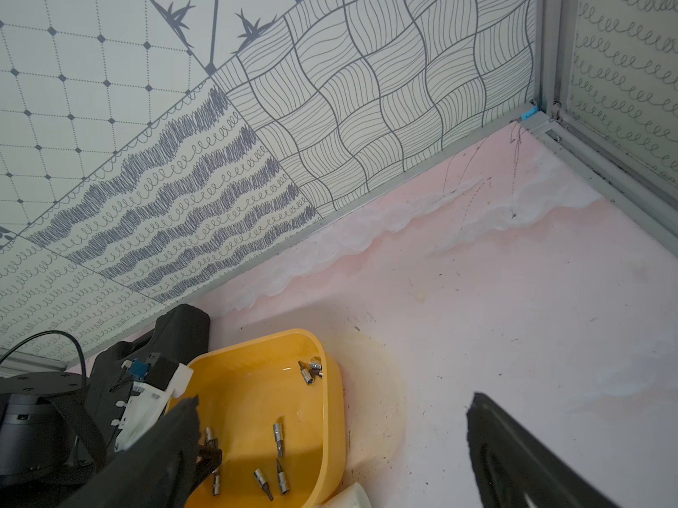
[request] So how far away from us is the spot at pixel (364, 90) in this picture? (Unit: m)
[reply] 0.384
[request] depth of the spot at pixel (598, 414) relative to the spot at pixel (544, 477), how much more
(Unit: m)
[reply] 0.175
[request] So how far away from us is the spot at pixel (622, 175) in this picture? (Unit: m)
[reply] 0.333
[request] I want to know how far the spot at pixel (519, 393) is from the camera. (Unit: m)
[reply] 0.268
[request] Work out how far the spot at pixel (205, 296) is from the camera's viewpoint. (Unit: m)
[reply] 0.564
[request] I'd like the distance from the camera to the spot at pixel (570, 394). (Unit: m)
[reply] 0.253
[request] how far is the spot at pixel (519, 393) from the spot at pixel (205, 296) in real life
(Unit: m)
[reply] 0.526
[request] how far the spot at pixel (364, 90) from the spot at pixel (622, 175)
(Unit: m)
[reply] 0.318
